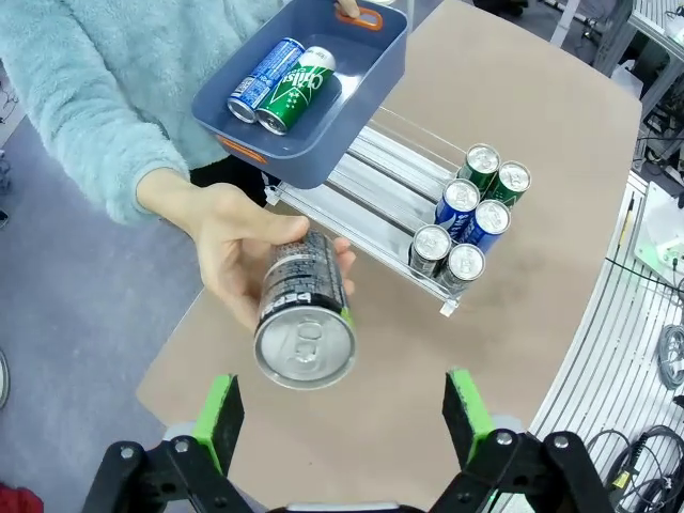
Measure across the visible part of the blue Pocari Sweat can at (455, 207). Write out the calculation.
Physical size ≈ 5.0 cm
Edge pixels: (440, 200), (472, 215)
Size in the image = √((472 − 440)² + (215 − 200)²) = 35 px
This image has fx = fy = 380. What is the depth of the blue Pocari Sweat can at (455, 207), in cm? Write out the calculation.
Depth = focal length × physical size ÷ size in the image = 380 × 5.0 ÷ 35 = 54.3 cm
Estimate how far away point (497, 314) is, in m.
0.606
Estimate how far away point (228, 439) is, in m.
0.121
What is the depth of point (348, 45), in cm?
52.5
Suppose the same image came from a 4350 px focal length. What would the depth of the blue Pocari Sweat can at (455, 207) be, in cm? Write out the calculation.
Depth = focal length × physical size ÷ size in the image = 4350 × 5.0 ÷ 35 = 621.4 cm
